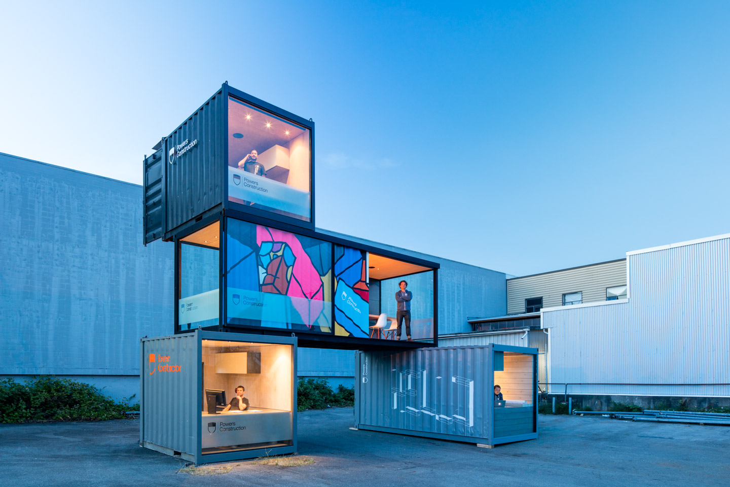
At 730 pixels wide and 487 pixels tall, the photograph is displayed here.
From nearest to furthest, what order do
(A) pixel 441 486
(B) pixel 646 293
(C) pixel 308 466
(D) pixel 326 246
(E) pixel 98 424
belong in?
1. (A) pixel 441 486
2. (C) pixel 308 466
3. (D) pixel 326 246
4. (E) pixel 98 424
5. (B) pixel 646 293

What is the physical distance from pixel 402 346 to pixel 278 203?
18.8ft

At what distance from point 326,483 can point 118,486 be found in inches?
123

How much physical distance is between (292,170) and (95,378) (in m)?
12.0

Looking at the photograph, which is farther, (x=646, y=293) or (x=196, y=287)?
(x=646, y=293)

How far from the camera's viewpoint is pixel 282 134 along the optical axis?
43.0 ft

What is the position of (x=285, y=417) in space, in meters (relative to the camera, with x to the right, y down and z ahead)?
(-1.71, 3.75, 11.56)

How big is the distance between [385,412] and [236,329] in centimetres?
666

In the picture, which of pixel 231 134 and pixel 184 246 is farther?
pixel 184 246

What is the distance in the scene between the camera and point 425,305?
1253 inches

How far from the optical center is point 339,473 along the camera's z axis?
31.4 feet

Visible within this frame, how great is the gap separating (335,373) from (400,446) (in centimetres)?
1483

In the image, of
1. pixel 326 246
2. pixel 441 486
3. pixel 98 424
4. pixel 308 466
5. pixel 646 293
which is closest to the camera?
pixel 441 486

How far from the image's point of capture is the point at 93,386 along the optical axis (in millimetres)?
19156

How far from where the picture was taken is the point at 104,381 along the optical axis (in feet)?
64.1

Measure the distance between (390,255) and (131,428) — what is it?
945 centimetres

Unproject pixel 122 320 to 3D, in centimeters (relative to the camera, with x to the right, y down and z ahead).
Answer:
(-909, 290, 2016)

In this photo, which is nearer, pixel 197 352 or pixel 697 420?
pixel 197 352

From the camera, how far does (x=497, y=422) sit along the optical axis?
1377cm

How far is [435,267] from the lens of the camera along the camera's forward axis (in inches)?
640

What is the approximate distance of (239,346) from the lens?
11.2 metres

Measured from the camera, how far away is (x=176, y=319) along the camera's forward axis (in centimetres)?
1310

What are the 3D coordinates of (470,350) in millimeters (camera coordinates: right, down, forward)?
(2787, 2813, 14148)
